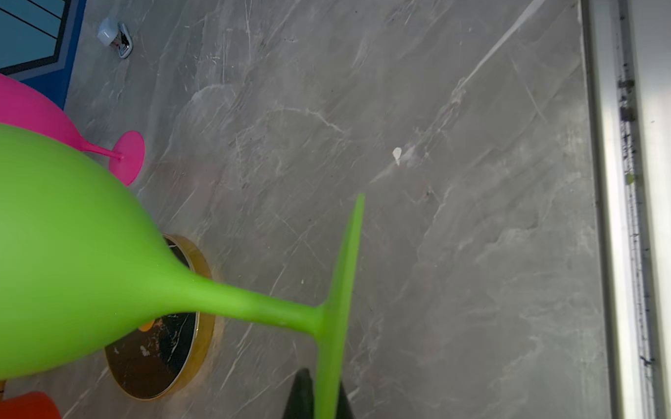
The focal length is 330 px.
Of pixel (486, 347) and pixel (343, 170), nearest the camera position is pixel (486, 347).
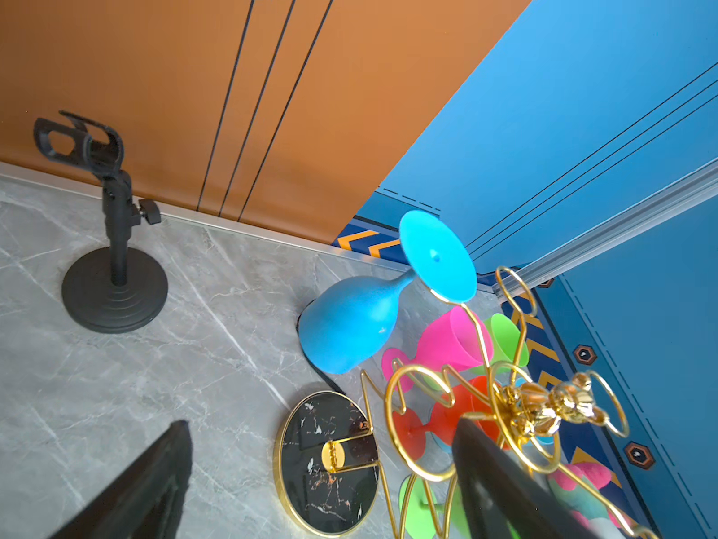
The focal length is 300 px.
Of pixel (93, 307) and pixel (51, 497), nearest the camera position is pixel (51, 497).
